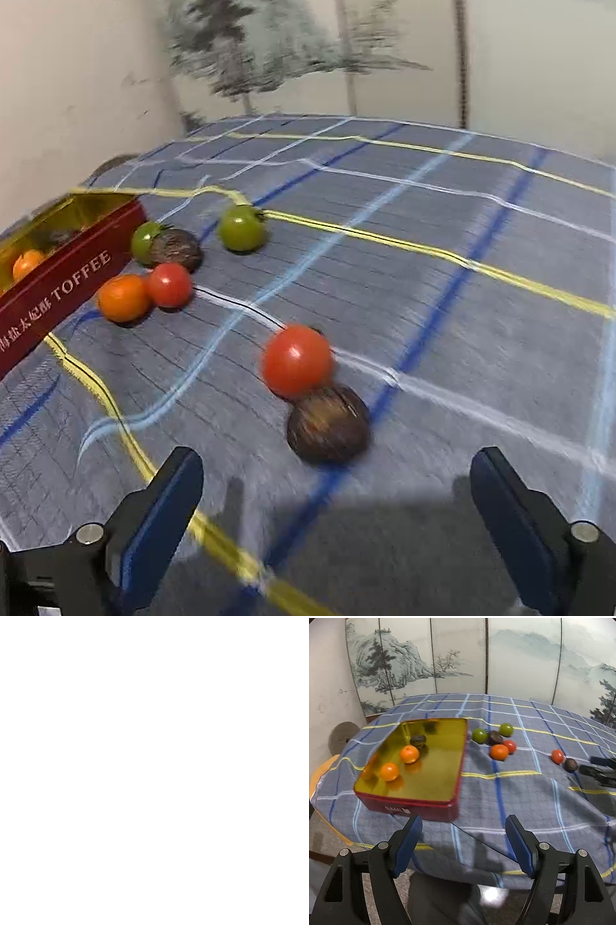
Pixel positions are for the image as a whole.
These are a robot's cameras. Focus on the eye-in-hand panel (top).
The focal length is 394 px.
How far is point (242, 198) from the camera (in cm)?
35.5
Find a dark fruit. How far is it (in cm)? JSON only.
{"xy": [327, 423], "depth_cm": 15.2}
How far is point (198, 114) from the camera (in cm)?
151.1
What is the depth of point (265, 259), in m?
0.277
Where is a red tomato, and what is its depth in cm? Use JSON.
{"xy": [297, 360], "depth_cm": 17.5}
